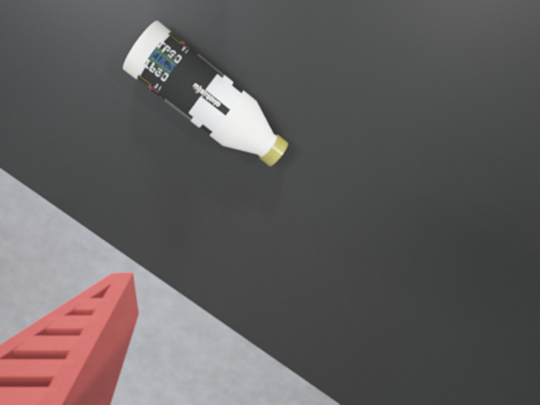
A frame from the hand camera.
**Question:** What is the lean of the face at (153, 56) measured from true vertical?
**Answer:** 79 degrees

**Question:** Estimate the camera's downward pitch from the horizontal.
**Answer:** 67 degrees

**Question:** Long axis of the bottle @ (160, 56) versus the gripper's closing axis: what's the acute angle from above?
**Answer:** 39 degrees

